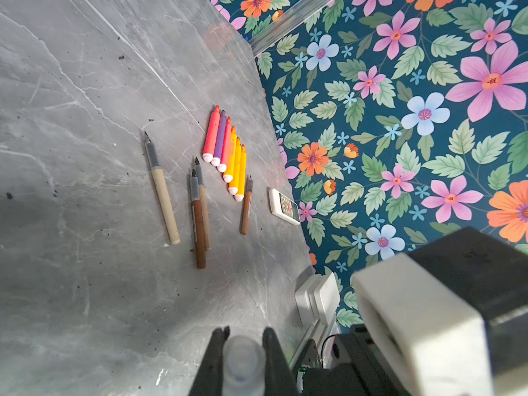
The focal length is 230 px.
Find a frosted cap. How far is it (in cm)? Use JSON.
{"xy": [244, 378], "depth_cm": 6.8}
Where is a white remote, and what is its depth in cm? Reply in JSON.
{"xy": [284, 206], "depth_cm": 53.0}
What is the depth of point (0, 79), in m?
0.172
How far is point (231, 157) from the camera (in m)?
0.399
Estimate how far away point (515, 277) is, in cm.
6.0
